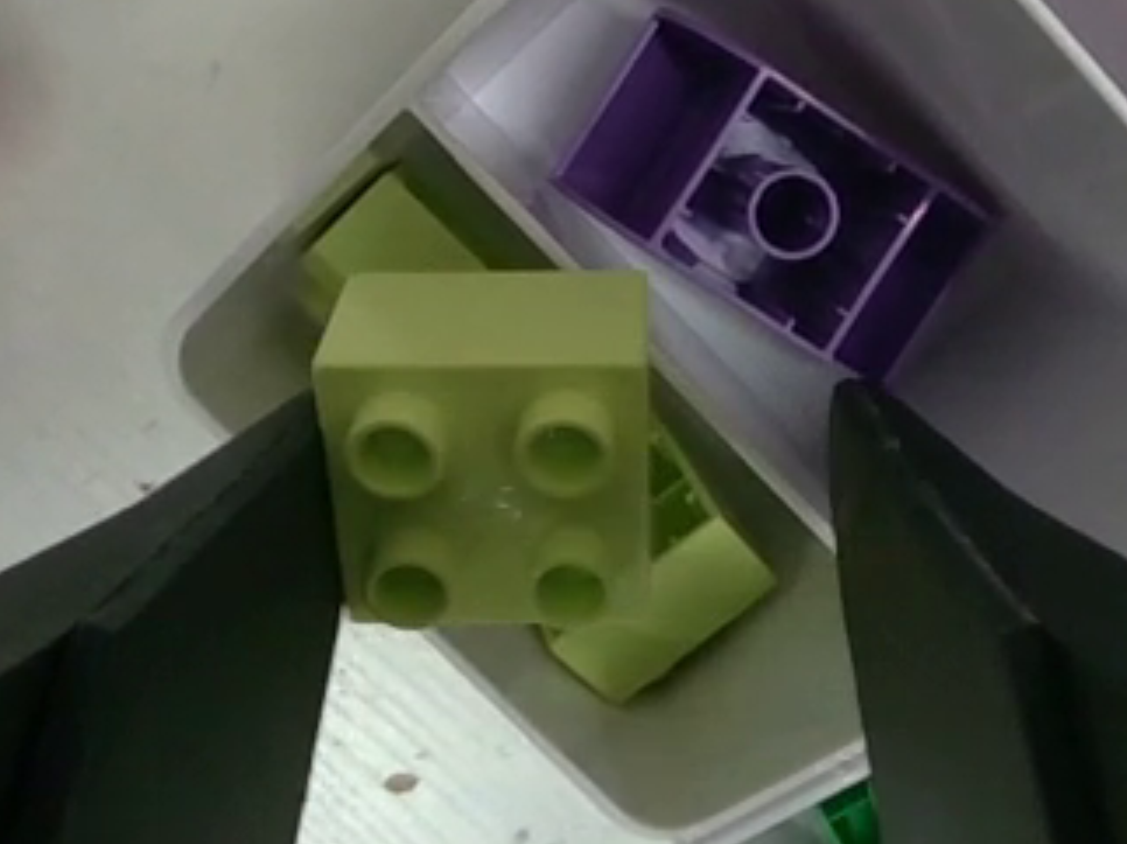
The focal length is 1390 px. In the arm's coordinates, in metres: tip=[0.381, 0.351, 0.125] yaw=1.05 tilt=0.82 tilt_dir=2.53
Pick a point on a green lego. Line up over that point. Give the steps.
Green lego: pixel (481, 400)
Going straight down, the gripper lands at: (591, 415)
Gap right in the picture ≈ -0.011 m
Gap up in the picture ≈ 0.005 m
Picture right, in the arm's axes = (cos(yaw), sin(yaw)) = (cos(1.05), sin(1.05)) = (0.498, 0.867)
Picture up, in the arm's axes = (-sin(yaw), cos(yaw)) = (-0.867, 0.498)
Move = gap right · picture right + gap up · picture up = -0.011 · (0.498, 0.867) + 0.005 · (-0.867, 0.498) = (-0.010, -0.007) m
Goal = tip + move = (0.381, 0.351) + (-0.010, -0.007) = (0.371, 0.344) m
Length of the move = √((-0.010)² + (-0.007)²) = 0.012 m
Lined up before the move (within 0.02 m)? 0.012 < 0.02, so yes
